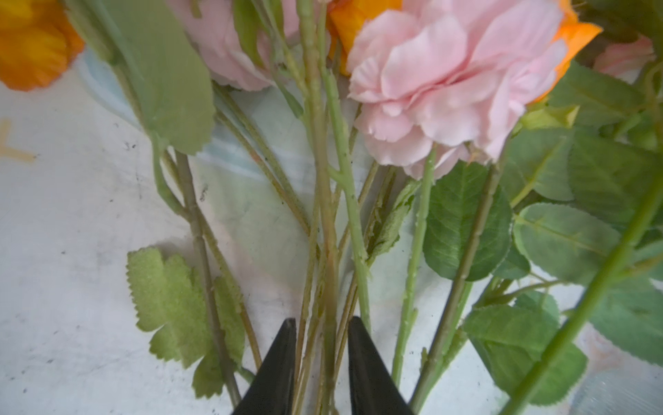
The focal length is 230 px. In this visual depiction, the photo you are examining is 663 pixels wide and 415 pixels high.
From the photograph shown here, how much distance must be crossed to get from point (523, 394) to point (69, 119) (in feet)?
0.71

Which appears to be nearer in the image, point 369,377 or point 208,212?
point 369,377

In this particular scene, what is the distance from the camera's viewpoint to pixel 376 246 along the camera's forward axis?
0.12m

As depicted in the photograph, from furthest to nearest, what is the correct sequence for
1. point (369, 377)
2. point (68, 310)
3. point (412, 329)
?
point (412, 329) → point (68, 310) → point (369, 377)

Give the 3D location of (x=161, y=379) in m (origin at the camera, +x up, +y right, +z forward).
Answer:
(-0.078, -0.075, 0.107)

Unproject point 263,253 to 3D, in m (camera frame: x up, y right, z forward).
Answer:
(-0.026, -0.030, 0.119)

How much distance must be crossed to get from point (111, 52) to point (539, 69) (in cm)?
14.6

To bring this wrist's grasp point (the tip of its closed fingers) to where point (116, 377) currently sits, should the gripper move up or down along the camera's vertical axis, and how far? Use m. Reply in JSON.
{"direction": "down", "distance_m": 0.023}

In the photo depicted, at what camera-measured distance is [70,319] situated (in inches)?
3.92

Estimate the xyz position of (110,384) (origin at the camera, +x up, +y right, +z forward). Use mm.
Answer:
(-76, -94, 103)

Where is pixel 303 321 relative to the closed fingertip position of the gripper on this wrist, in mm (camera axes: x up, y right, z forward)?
(-8, -10, 27)

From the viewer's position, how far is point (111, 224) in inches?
4.08

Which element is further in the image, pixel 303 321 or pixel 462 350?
pixel 462 350

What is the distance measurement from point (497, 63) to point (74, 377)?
0.636 ft

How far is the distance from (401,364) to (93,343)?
14.8 cm

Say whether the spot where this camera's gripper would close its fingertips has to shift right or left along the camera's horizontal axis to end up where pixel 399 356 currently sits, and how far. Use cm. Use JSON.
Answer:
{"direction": "right", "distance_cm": 4.3}

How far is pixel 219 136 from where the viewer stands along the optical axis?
11.4 cm

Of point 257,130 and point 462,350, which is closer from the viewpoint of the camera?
point 257,130

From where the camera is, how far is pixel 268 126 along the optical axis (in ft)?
0.40

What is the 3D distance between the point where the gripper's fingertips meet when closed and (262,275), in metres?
0.04

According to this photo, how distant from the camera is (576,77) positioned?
128 millimetres

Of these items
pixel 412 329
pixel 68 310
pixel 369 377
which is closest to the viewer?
pixel 369 377

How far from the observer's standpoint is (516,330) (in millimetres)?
101

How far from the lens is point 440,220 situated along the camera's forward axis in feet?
0.40

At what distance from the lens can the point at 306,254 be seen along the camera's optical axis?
123 millimetres
